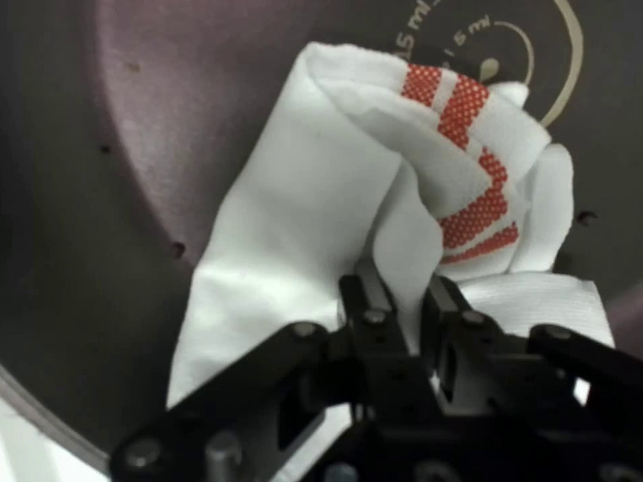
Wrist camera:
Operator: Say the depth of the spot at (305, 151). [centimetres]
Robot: I'd estimate 15.7 centimetres.
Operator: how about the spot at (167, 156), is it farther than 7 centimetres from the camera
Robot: Yep
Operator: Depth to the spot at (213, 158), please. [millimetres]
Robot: Looks like 164 millimetres.
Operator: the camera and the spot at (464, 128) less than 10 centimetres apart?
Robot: Nope
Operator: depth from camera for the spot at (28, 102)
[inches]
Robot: It's 5.5 inches away.
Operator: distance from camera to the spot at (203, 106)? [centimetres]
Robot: About 15.6 centimetres.
